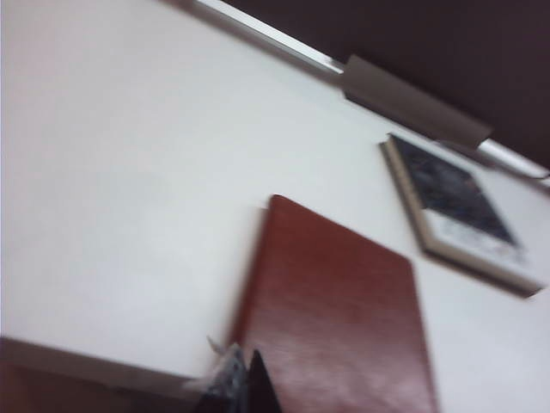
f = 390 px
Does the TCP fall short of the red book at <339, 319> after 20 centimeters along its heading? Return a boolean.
False
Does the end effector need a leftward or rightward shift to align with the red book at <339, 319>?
right
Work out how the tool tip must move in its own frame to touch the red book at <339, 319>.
Right by 4.7 centimeters, down by 11.8 centimeters and forward by 13.3 centimeters
